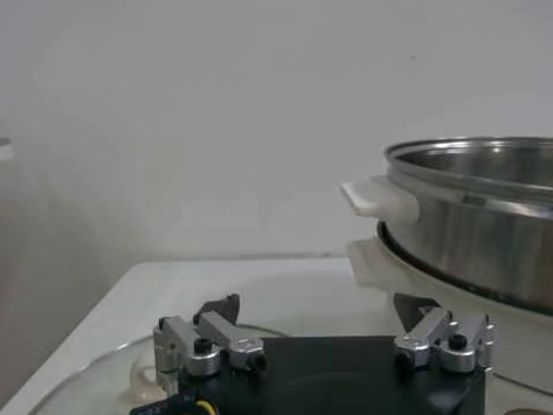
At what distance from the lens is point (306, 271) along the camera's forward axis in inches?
24.13

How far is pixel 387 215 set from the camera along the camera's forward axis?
0.270m

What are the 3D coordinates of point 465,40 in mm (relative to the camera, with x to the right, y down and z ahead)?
(283, -249, 556)

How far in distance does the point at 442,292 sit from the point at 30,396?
390mm

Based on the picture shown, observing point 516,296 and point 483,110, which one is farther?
point 483,110

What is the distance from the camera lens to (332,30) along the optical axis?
1.844 feet

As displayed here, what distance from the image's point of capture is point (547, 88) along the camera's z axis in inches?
22.47

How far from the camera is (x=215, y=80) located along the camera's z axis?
0.591 metres

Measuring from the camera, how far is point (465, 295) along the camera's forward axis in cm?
23.6

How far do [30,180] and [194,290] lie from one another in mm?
339

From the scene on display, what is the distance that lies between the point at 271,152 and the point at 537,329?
466mm

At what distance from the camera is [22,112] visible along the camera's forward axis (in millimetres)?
620

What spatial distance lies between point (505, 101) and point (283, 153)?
35.8 centimetres

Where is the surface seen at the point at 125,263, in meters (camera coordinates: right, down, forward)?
(-0.264, 0.099, 0.687)

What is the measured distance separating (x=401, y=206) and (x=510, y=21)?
46.8 cm

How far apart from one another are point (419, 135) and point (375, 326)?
314mm

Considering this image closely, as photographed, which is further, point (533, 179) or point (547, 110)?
point (547, 110)

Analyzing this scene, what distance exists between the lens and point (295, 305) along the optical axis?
51.7 cm

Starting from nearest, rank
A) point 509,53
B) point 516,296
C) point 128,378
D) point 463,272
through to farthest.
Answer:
point 516,296 → point 463,272 → point 128,378 → point 509,53

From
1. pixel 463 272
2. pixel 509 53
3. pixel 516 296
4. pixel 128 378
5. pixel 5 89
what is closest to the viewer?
pixel 516 296

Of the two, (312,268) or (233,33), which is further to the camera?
(312,268)

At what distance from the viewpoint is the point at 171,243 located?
26.50 inches

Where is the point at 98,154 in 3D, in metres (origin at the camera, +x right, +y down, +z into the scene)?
(-0.285, -0.084, 0.633)
